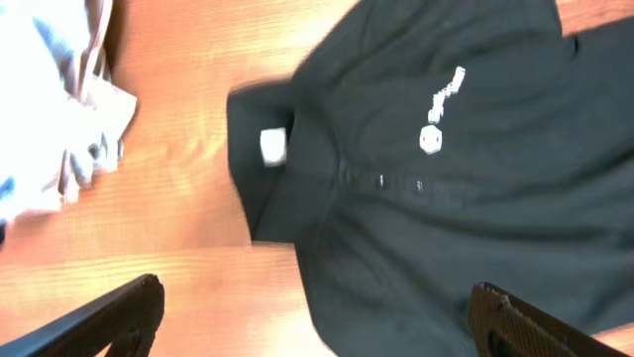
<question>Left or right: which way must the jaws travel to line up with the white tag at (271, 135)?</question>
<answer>Left, as far as I can tell.</answer>
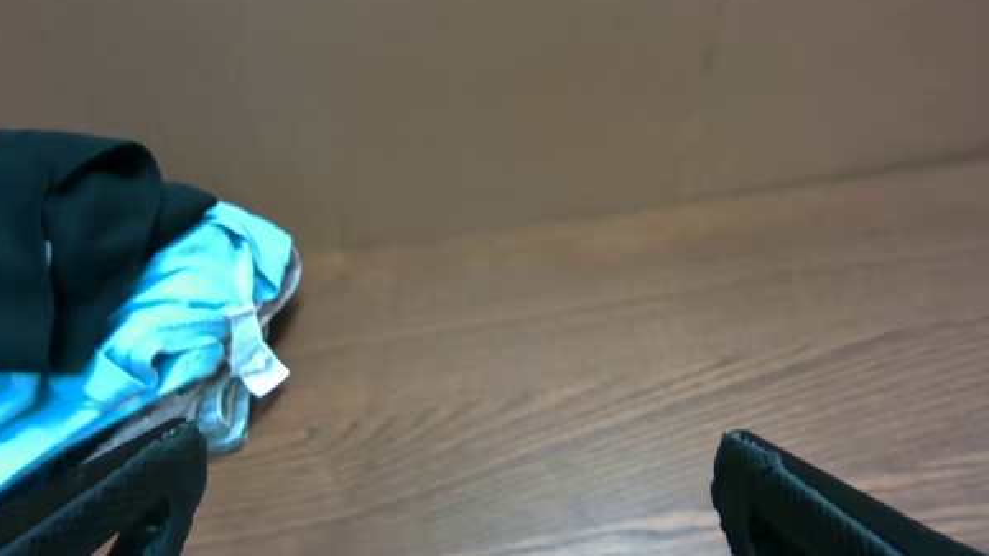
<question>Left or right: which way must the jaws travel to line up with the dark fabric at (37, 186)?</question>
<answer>Left, as far as I can tell.</answer>
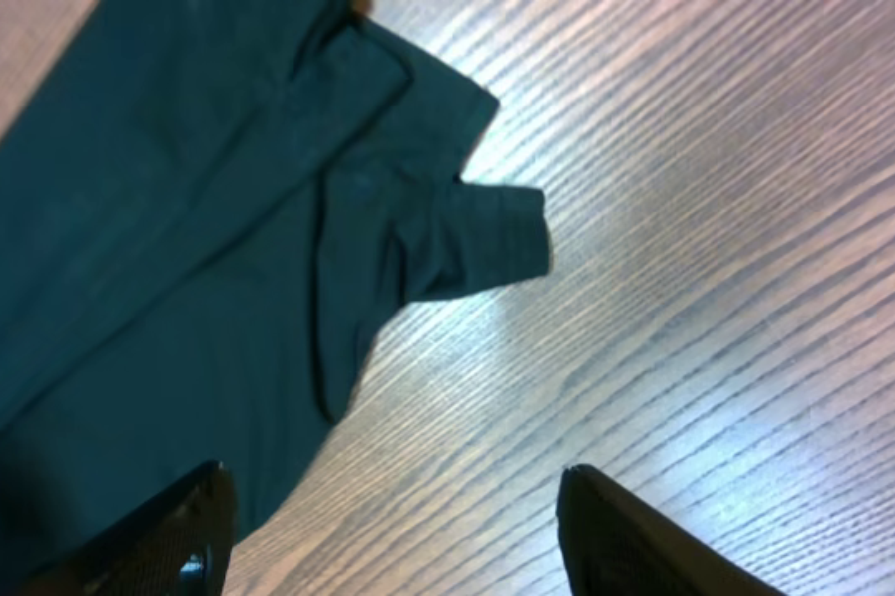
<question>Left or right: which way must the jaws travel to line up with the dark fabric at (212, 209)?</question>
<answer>Left, as far as I can tell.</answer>
